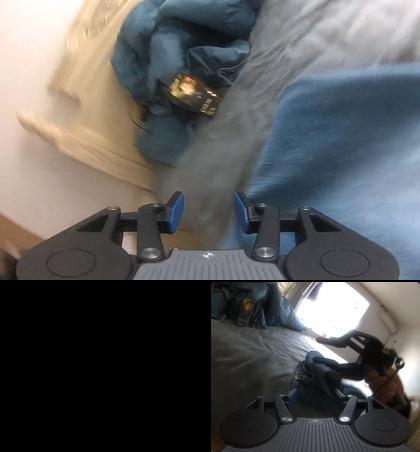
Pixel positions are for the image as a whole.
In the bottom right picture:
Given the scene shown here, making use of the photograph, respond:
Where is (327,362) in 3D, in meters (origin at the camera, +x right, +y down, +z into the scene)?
(0.025, -0.010, 0.197)

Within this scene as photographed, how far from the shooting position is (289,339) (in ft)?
2.23

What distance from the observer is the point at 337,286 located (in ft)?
6.92

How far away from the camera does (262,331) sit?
0.41m

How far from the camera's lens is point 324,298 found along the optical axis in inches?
94.29

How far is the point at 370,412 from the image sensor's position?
0.198 ft

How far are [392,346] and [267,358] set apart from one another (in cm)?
315.9

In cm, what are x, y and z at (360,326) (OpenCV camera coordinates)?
(119.9, -108.9, 227.8)

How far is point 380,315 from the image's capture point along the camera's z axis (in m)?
2.05

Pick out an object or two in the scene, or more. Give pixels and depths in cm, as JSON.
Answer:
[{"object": "grey bedspread", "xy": [250, 360], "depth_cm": 18.7}]

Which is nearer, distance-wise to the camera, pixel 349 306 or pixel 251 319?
pixel 251 319

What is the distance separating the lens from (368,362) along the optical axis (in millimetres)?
182

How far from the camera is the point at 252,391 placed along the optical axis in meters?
0.14

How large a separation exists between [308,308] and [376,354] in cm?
273.5

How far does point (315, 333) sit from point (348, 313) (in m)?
1.35

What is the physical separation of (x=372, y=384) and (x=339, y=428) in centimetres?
16.1

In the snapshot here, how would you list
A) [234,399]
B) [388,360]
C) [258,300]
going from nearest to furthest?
[234,399]
[388,360]
[258,300]

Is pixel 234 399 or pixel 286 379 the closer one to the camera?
pixel 234 399
